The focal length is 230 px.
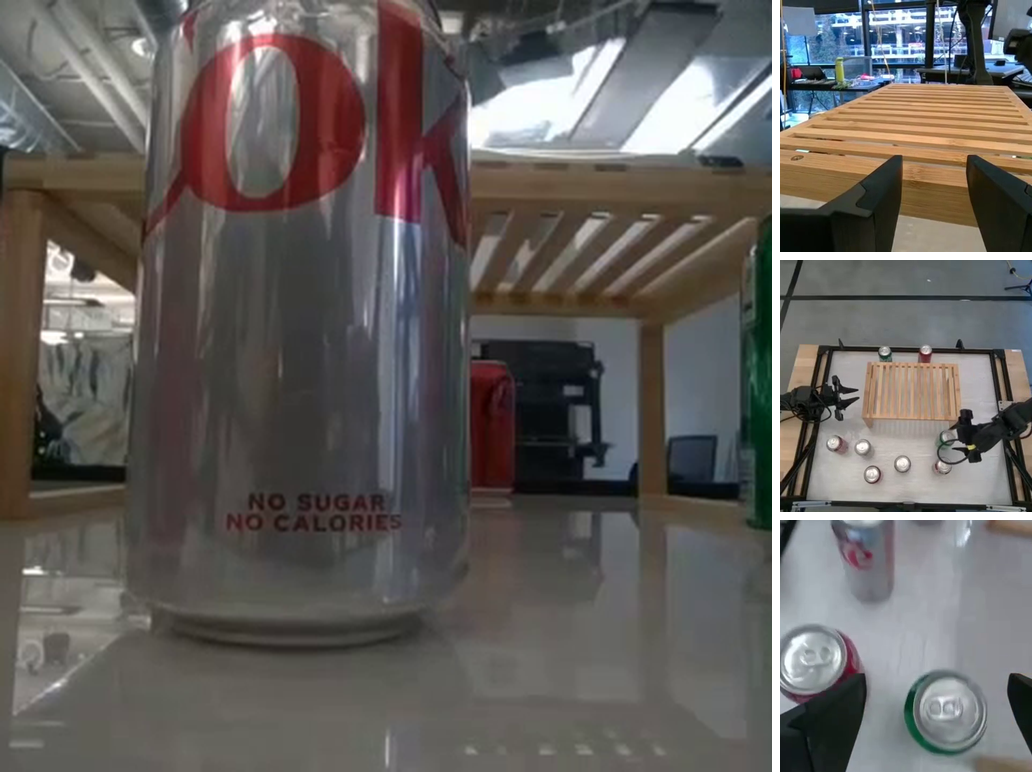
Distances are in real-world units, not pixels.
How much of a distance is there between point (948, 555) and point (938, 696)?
0.932 feet

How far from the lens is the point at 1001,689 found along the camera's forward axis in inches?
11.96

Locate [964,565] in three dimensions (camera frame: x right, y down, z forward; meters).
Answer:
(0.094, -0.130, 0.375)

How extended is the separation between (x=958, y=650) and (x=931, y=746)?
0.598 ft

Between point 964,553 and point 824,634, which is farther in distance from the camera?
point 964,553

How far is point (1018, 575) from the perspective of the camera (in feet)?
1.23

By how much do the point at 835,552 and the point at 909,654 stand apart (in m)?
0.21

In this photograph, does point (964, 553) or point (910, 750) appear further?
point (964, 553)

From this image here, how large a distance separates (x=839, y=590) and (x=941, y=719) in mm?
261

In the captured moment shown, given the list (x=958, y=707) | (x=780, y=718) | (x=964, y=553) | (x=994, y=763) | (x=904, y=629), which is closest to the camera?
(x=780, y=718)

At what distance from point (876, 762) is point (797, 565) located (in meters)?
0.30

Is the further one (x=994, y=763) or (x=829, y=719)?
(x=994, y=763)

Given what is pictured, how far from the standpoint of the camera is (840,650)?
0.18 meters

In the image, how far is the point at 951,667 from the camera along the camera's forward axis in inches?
12.34

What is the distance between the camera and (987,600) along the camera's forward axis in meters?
0.35

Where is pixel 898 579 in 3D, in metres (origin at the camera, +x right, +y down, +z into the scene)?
(-0.010, -0.102, 0.361)

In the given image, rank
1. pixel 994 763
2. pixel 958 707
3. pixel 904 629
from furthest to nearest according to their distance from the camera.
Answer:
pixel 904 629 > pixel 994 763 > pixel 958 707

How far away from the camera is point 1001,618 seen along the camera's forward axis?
34.3 centimetres

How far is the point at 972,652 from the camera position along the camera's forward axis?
32.2 cm

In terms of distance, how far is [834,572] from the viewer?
363mm

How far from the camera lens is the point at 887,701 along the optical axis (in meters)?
0.30

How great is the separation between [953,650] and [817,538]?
0.28 meters

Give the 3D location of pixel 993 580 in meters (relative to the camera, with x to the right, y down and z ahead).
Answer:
(0.140, -0.105, 0.368)
